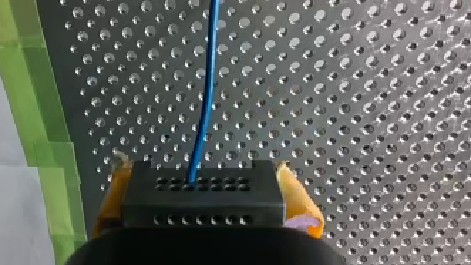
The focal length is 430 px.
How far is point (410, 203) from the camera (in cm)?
40.0
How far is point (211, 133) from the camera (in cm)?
39.3
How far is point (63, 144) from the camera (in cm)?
41.5
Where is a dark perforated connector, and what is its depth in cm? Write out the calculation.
Pixel: (202, 210)
Opposite edges: (125, 194), (280, 192)
Apparent size = sqrt((280 - 125)^2 + (194 - 192)^2) = 155 px
Physical size ≈ 4.3 cm
Depth = focal length * physical size / apparent size = 430 * 4.3 / 155 = 11.9 cm
